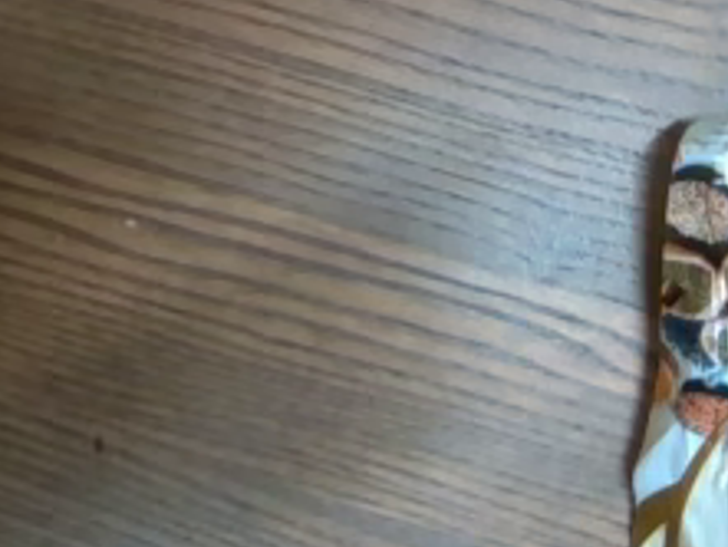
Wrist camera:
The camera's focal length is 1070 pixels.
Q1. Next, the distance between the surface at <123, 209> and the surface at <8, 512>.
A1. 90 millimetres

Q2. Please tell me the depth of the surface at <189, 140> as seen from the camera.
A2. 288 millimetres

Q3. How far does the surface at <123, 209> lie from the point of view of this shot?
A3. 290 millimetres

Q4. Can you tell how far the surface at <726, 275> is from the camera?
A4. 272 millimetres

Q5. What's the z-distance of the surface at <8, 512> from the camera?
A5. 296 millimetres

